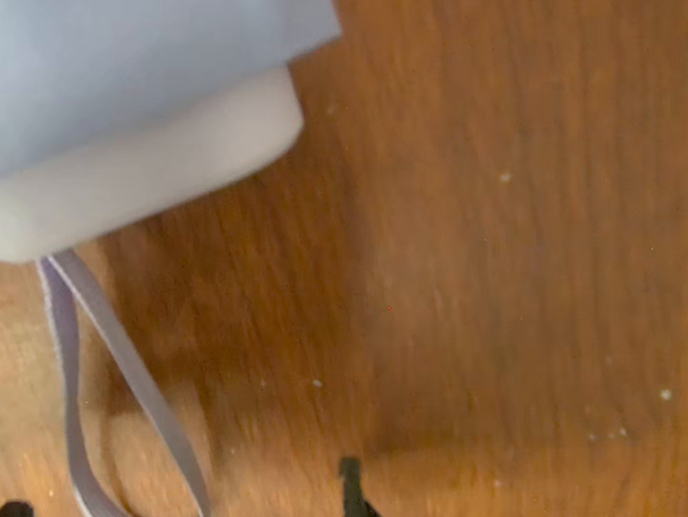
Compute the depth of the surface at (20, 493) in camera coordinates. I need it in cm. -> 10.8 centimetres.
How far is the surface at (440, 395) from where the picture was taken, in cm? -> 11.6 centimetres.
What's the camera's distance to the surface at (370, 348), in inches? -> 4.3 inches.
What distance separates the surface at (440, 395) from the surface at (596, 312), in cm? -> 3.1 centimetres.
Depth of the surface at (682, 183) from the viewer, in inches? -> 4.3 inches.
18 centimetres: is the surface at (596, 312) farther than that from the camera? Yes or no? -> No.
